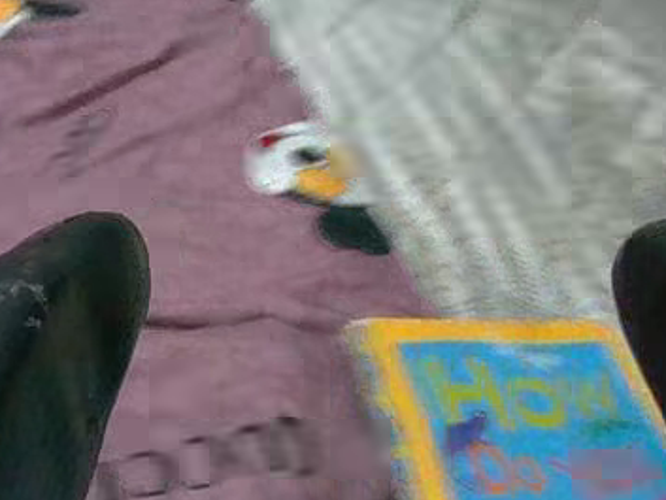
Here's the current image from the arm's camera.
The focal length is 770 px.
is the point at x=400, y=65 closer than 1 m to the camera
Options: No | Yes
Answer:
Yes
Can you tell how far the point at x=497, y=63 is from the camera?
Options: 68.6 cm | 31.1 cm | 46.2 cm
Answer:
68.6 cm
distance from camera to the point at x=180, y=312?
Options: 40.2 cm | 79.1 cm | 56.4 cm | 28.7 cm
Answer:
40.2 cm
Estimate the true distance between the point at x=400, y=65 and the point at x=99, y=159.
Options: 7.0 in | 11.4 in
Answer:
11.4 in
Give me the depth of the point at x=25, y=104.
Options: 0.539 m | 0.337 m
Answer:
0.539 m
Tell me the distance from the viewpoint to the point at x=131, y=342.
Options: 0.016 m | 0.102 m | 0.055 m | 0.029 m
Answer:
0.102 m
